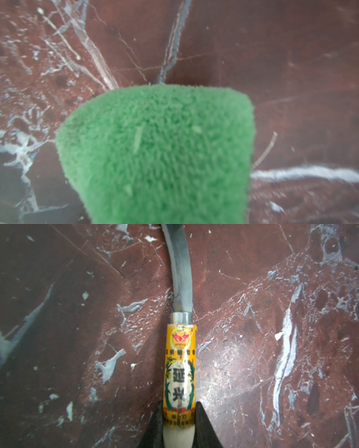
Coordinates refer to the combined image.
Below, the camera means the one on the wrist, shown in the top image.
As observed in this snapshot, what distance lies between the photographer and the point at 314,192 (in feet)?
0.412

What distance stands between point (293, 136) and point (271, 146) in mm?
16

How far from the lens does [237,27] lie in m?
0.087

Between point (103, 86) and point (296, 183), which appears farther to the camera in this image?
point (296, 183)

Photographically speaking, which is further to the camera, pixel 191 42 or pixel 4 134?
pixel 4 134

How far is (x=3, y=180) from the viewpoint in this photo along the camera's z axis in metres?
0.146

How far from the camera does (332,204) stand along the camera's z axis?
129 millimetres

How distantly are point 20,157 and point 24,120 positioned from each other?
0.046m

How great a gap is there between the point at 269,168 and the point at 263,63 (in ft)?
0.249

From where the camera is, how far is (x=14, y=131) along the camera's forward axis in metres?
0.121

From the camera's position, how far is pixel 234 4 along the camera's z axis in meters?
0.083

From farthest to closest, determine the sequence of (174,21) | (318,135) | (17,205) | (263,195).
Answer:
1. (17,205)
2. (263,195)
3. (318,135)
4. (174,21)

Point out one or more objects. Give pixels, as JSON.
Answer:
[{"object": "green fuzzy rag", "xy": [160, 158]}]

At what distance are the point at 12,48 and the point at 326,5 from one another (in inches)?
7.91

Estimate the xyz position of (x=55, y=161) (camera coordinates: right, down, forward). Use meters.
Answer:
(-0.123, 0.046, 0.132)

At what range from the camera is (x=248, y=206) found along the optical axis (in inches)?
5.34

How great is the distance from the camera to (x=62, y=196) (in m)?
0.149

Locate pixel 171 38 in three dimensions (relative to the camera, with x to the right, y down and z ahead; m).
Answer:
(-0.005, -0.043, 0.090)
